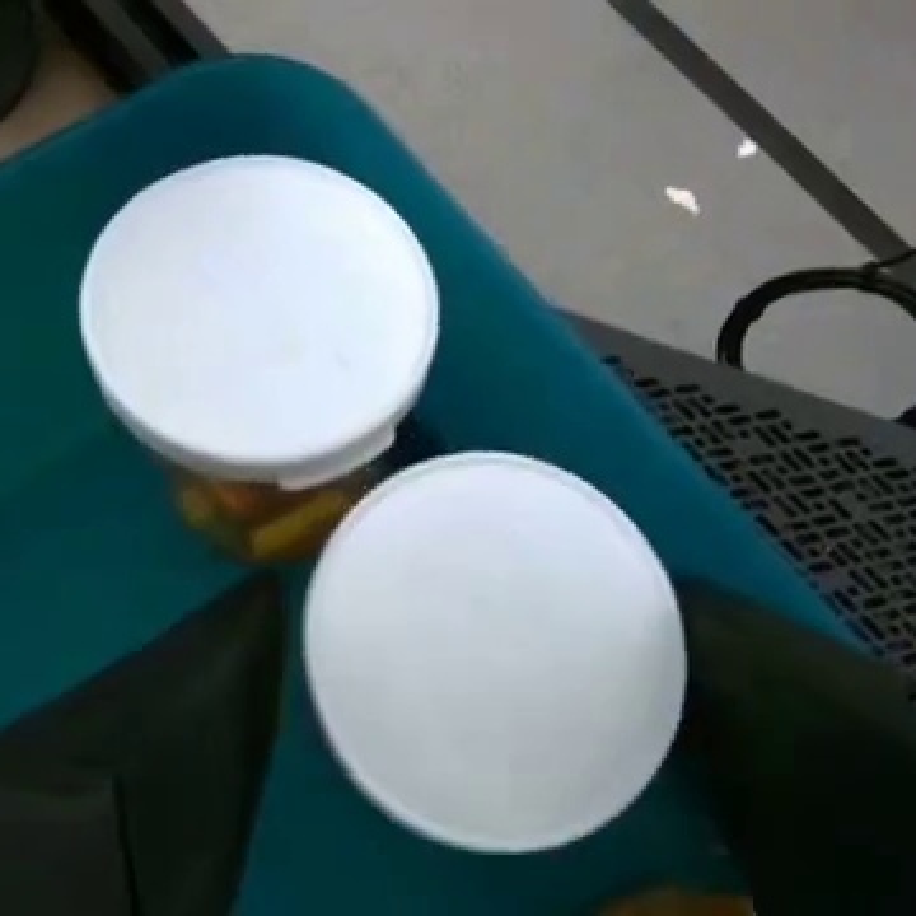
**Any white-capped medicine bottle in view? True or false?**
true

